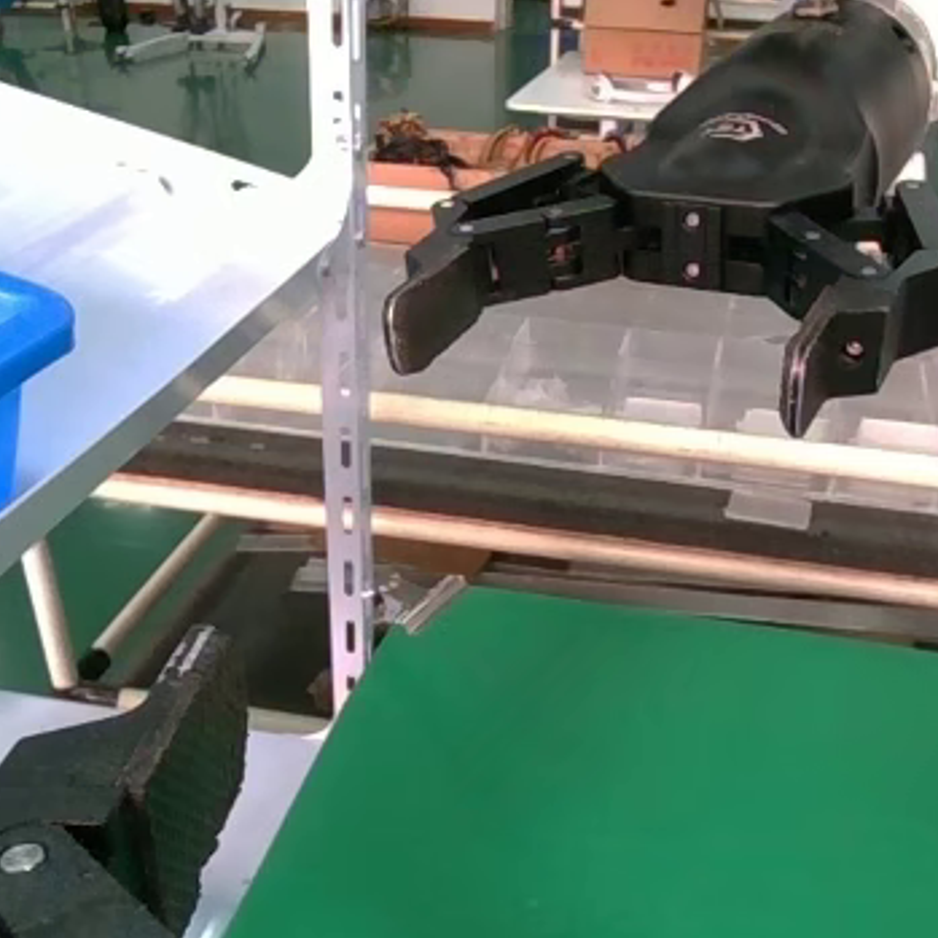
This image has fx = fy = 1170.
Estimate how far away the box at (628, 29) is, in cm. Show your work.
Physical span: about 34.1 cm
Endpoints: (584, 29), (705, 29)
Span in pixels = 705 - 584 = 121 px
Depth = focal length * physical span / span in pixels = 1170 * 34.1 / 121 = 329.7 cm
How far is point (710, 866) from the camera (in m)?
0.624
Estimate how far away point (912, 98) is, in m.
0.392
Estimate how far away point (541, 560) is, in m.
1.034
